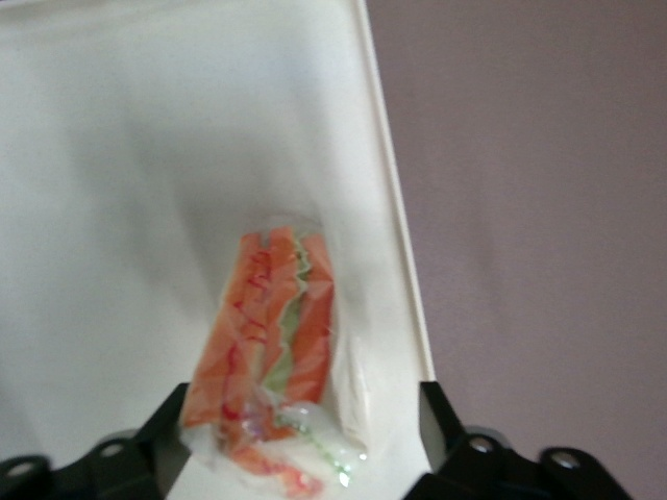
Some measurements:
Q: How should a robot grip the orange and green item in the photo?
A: Gently, without squashing it
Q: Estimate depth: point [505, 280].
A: 22.2 cm
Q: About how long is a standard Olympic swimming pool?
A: It is 50 metres long.
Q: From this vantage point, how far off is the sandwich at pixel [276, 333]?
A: 14.0 cm
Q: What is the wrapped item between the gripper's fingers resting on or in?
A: A white tray or box
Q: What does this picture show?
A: An orange and green item that looks like a sandwich in clear plastic wrap lies on a white tray-like surface between two black gripper fingers, with a plain purplish-grey surface to the right.
